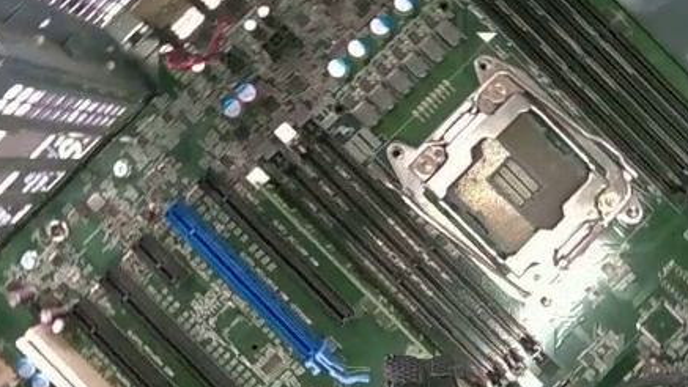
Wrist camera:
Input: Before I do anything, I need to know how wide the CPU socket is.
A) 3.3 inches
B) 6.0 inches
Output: A
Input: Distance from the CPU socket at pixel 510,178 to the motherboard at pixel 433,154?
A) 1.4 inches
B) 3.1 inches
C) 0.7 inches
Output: A
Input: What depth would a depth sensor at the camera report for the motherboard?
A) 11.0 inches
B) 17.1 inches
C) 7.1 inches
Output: A
